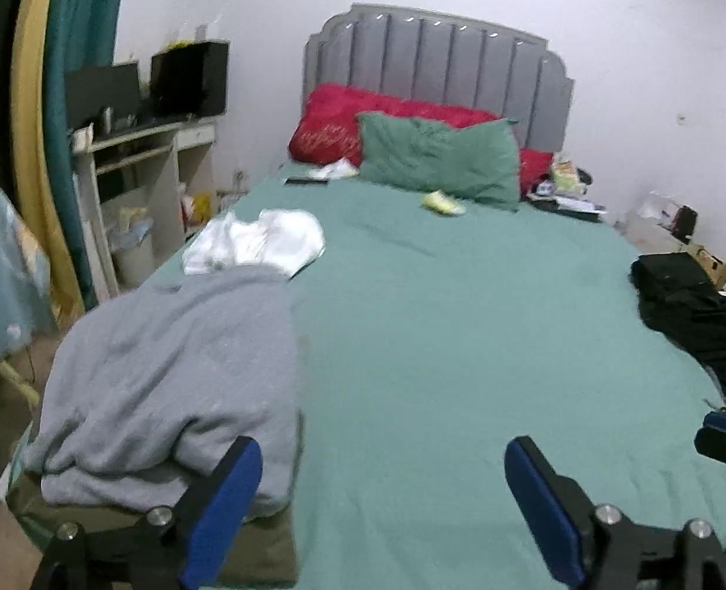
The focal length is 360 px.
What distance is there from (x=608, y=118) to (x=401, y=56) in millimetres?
1365

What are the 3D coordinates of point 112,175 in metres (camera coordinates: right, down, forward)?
(-1.328, -0.681, 1.503)

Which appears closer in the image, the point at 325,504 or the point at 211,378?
the point at 211,378

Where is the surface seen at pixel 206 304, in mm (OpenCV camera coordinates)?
(-159, 6, 343)

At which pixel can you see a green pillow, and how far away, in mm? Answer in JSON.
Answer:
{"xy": [440, 158], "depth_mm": 1336}

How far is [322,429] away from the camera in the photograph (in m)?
0.393

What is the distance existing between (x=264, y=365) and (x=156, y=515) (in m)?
0.228

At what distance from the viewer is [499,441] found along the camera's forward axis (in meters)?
0.382

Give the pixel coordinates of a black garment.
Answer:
[695, 312]

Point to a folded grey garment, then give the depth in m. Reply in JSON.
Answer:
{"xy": [175, 377], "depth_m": 0.262}

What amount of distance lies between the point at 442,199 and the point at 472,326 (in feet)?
2.228

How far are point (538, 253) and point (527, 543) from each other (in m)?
0.837

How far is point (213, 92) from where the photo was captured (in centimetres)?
162.5

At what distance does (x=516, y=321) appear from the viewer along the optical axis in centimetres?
62.1

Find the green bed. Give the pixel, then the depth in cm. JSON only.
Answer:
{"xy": [444, 354], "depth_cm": 52.3}

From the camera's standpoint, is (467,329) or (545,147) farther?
(545,147)

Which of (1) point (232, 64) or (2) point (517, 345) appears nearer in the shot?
(2) point (517, 345)

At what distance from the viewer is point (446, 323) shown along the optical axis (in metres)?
0.597

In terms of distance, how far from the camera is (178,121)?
1.487 meters

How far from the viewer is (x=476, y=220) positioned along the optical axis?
1118 mm

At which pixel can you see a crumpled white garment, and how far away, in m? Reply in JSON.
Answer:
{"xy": [256, 240], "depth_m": 0.736}

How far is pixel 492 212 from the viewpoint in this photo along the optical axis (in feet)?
4.039
